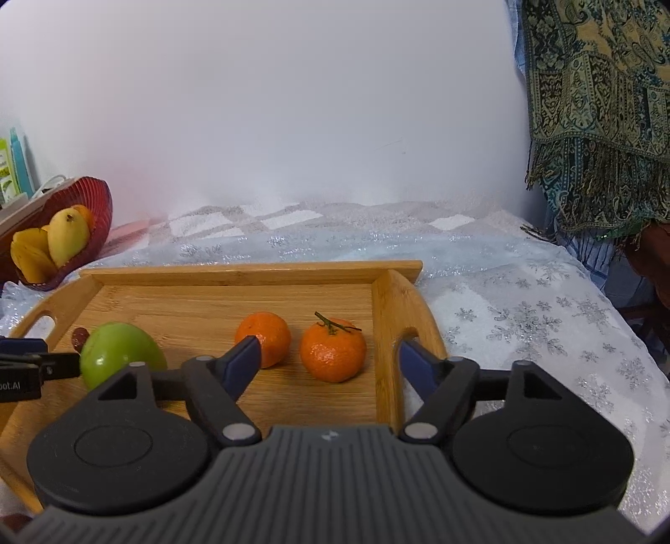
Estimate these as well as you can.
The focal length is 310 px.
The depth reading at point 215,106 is 45.8 centimeters.
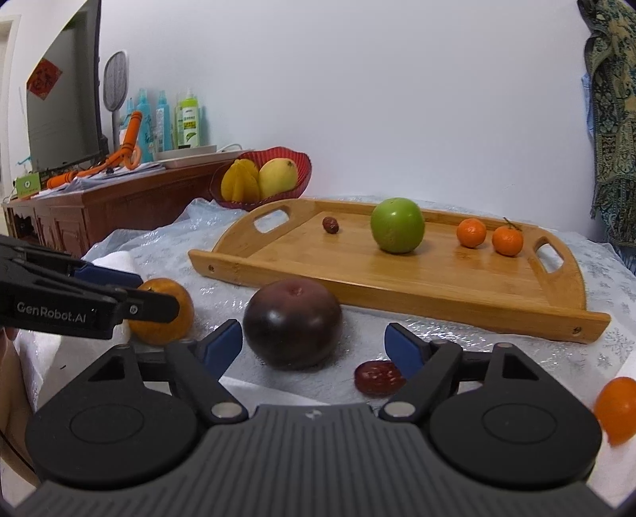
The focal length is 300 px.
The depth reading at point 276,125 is 77.1 centimeters.
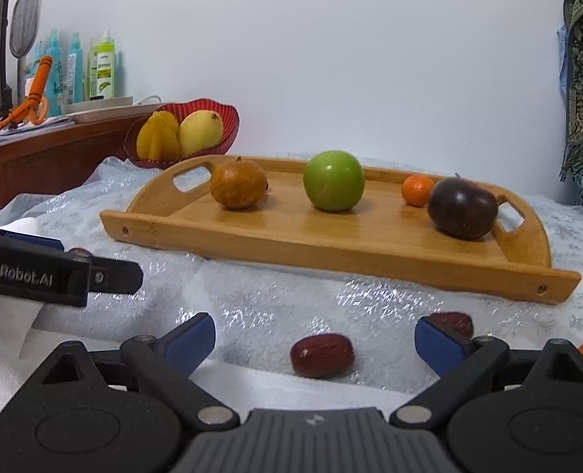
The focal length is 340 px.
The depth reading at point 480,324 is 17.3 centimeters.
